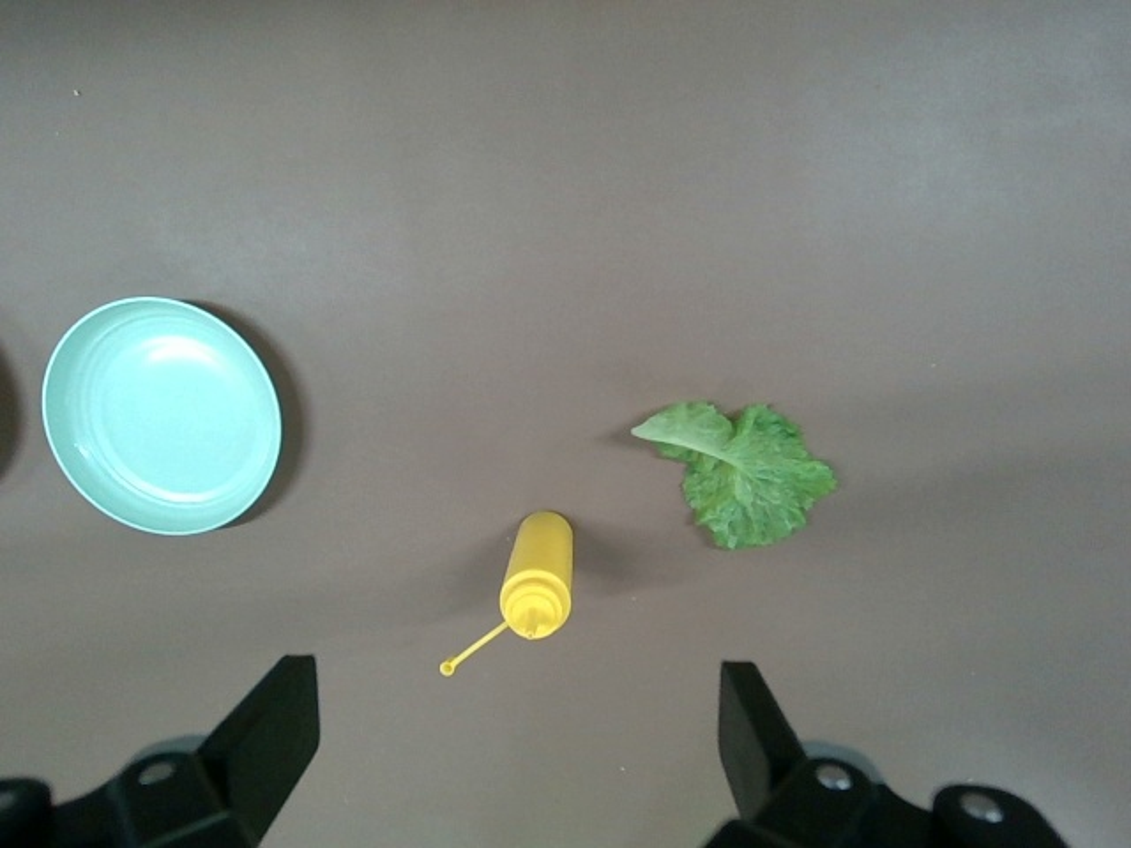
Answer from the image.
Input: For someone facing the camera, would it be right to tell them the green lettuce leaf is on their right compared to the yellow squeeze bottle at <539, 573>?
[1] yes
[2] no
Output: 2
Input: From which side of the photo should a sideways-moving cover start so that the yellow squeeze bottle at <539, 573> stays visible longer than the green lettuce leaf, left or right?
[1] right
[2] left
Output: 1
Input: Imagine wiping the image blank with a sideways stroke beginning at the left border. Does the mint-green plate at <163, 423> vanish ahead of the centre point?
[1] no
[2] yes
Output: 2
